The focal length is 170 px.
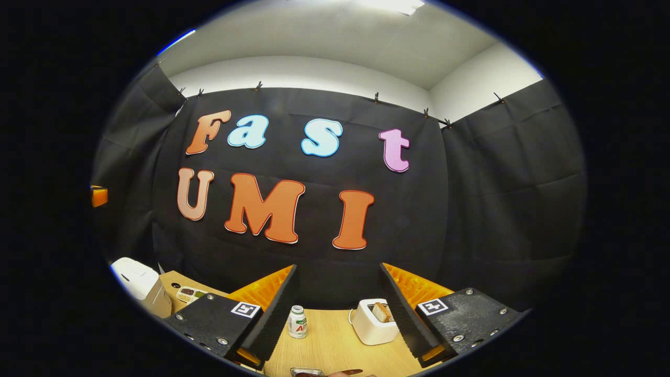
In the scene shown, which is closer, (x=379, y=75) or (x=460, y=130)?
(x=460, y=130)

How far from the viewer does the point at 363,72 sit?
4.655ft

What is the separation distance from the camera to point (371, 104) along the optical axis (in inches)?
35.97

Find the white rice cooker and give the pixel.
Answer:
(139,285)

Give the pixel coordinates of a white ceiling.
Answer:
(324, 31)

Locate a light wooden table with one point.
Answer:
[335,341]

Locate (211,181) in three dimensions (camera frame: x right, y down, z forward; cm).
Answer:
(-62.6, -5.6, 67.3)

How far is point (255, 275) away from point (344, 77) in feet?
6.364

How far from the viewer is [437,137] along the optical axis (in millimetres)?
954

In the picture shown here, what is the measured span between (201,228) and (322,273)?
2.181ft

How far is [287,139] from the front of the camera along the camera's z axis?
2.523 feet

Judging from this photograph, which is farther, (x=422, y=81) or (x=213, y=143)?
(x=422, y=81)

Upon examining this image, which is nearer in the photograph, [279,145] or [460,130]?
[279,145]

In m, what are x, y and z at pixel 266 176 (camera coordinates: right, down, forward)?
(-0.318, -0.078, 0.717)

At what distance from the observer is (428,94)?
179.2 cm

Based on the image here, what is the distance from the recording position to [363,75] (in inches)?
54.53

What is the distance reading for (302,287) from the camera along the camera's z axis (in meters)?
0.664

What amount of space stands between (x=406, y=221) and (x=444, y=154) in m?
0.614

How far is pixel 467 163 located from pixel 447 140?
0.971 ft

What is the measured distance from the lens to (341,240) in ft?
2.378
